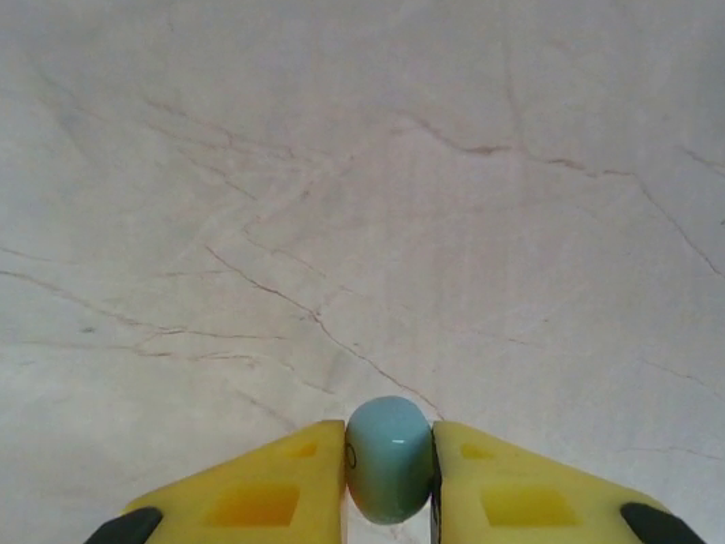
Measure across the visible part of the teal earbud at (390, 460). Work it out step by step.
True size ≈ 1.9 cm
Endpoints: (387, 396), (393, 522)
Size in the image = √((393 - 387)² + (522 - 396)²) = 126 px
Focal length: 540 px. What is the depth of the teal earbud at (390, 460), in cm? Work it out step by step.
Distance from the camera = focal length · true size / size in the image = 540 · 1.9 / 126 = 8.1 cm
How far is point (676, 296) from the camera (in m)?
0.157
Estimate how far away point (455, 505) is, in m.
0.064
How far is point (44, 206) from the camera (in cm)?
10.3
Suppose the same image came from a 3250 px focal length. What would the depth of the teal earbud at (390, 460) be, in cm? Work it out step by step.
Distance from the camera = focal length · true size / size in the image = 3250 · 1.9 / 126 = 49.0 cm
